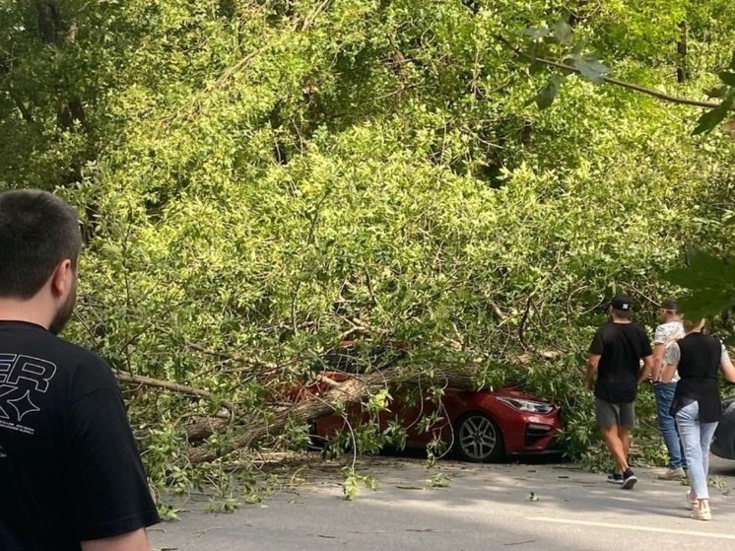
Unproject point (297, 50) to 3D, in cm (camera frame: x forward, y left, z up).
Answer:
(1476, 98, 312)

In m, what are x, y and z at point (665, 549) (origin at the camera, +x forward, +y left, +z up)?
(7.19, -2.01, -1.85)

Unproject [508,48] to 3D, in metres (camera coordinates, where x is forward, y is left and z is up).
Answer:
(2.38, -0.32, 0.51)

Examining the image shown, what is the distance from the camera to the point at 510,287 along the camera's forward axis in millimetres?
10375

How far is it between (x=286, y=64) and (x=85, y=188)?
6451mm

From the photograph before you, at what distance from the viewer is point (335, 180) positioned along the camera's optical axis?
398 inches

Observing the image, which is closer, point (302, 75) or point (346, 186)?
point (346, 186)

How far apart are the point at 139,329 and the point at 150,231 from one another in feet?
5.94

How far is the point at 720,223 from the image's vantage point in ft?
8.18

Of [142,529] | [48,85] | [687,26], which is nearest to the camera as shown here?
[142,529]

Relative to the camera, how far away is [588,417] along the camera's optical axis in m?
10.8

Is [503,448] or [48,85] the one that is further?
[48,85]

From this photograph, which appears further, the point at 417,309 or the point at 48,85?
the point at 48,85

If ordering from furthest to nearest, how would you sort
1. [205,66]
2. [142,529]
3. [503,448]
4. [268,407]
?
[205,66], [503,448], [268,407], [142,529]

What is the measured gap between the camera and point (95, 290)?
30.0 ft

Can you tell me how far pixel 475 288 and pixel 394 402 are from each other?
5.00ft

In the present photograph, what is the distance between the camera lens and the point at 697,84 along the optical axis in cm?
1716

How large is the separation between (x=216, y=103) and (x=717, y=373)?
7688 millimetres

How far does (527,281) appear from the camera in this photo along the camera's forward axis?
403 inches

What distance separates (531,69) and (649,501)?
7.52 meters

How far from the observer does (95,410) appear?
196 centimetres

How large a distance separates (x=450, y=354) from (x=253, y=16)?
7109 mm

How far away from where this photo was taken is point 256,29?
590 inches
